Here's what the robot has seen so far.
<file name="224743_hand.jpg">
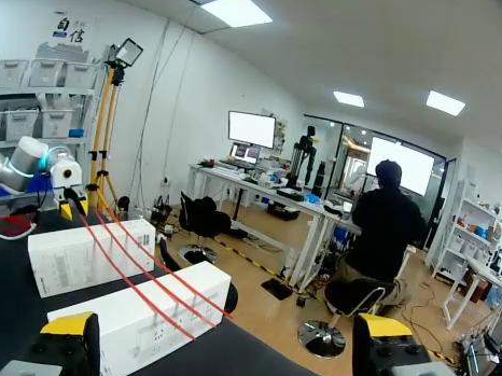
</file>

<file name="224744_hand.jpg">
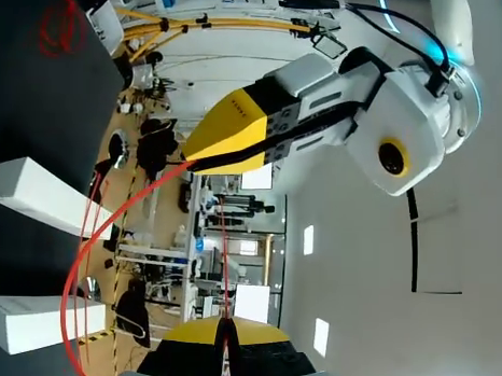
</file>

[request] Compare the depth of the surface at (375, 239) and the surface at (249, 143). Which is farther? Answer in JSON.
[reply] {"answer": "surface at (375, 239)"}
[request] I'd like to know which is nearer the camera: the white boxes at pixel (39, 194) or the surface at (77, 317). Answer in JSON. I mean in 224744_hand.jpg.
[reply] {"answer": "white boxes at pixel (39, 194)"}
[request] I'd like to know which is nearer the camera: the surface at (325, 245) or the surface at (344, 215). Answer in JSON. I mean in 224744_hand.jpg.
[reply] {"answer": "surface at (344, 215)"}
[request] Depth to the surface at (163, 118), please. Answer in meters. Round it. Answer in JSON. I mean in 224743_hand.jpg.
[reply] {"answer_m": 2.7}
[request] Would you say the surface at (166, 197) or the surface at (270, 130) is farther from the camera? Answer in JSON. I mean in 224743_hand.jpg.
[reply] {"answer": "surface at (166, 197)"}
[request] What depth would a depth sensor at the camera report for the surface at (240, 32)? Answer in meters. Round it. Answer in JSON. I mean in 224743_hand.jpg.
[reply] {"answer_m": 2.5}
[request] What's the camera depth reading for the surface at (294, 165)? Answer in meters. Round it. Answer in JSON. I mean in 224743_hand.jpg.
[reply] {"answer_m": 4.0}
